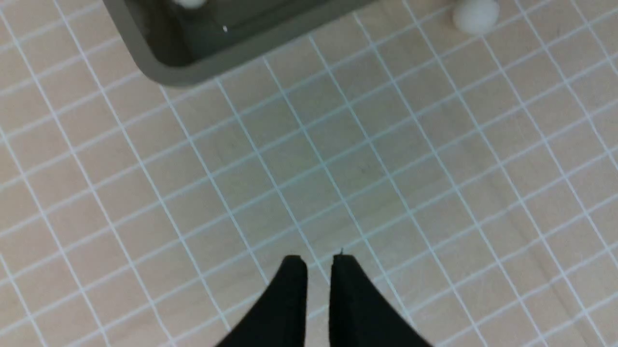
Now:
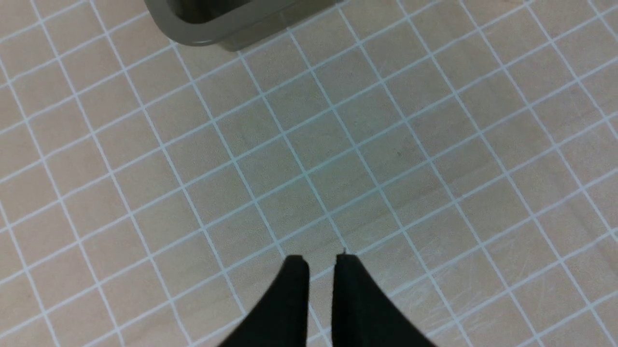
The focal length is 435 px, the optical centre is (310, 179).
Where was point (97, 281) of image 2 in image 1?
[81, 287]
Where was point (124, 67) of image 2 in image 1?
[102, 88]
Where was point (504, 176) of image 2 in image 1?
[453, 190]
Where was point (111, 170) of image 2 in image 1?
[91, 186]
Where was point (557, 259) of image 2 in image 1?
[495, 261]
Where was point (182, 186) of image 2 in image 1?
[161, 200]
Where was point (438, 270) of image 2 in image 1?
[394, 274]
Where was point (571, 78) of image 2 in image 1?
[518, 103]
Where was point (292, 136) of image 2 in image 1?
[265, 154]
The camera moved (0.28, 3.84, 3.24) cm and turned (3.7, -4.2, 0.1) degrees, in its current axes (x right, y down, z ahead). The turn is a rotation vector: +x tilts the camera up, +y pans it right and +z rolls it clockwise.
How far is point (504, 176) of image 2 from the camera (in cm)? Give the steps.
Same point in image 1: (453, 190)
Lens distortion: small
Without the rotation = (453, 190) rotated by (-3.7, 4.2, -0.1) degrees = (490, 219)
Disparity in y = 219 - 176 = 43 px
Pixels from centre = 219 - 179 = 40 px
Depth = (focal length * move down - pixels from centre * move ahead) / disparity = (435 * 3.84 - 40 * 3.24) / 43 = (1670.4 - 129.6) / 43 = 1540.8 / 43 = 35.8 cm
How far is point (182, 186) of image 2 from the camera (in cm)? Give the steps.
Same point in image 1: (161, 200)
Lens distortion: small
Without the rotation = (161, 200) rotated by (-3.7, 4.2, -0.1) degrees = (195, 228)
Disparity in y = 228 - 186 = 42 px
Pixels from centre = 228 - 179 = 49 px
Depth = (focal length * move down - pixels from centre * move ahead) / disparity = (435 * 3.84 - 49 * 3.24) / 42 = (1670.4 - 158.76) / 42 = 1511.64 / 42 = 36.0 cm
